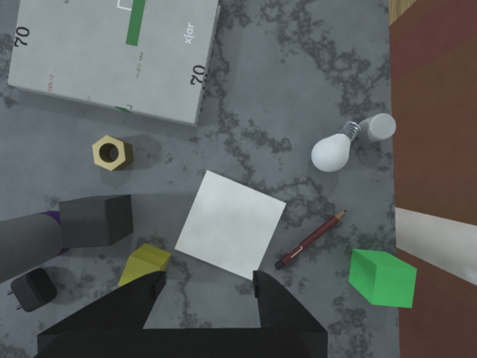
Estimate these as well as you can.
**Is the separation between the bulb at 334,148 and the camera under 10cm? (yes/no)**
No.

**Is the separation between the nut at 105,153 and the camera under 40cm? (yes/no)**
Yes.

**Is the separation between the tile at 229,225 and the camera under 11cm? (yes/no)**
No.

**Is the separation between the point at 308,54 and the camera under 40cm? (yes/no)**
Yes.

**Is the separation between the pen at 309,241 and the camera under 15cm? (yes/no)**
No.

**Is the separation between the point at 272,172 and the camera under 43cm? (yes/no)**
Yes.

